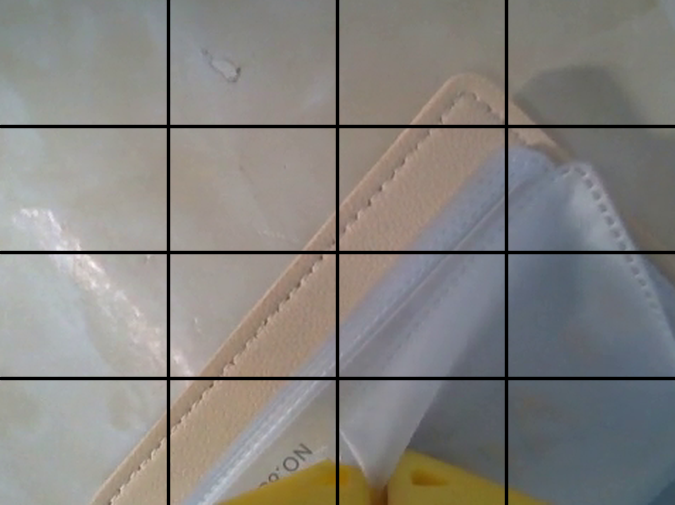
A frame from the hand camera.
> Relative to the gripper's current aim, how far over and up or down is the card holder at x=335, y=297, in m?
left 0.008, then up 0.024
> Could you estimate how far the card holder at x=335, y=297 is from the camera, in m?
0.101
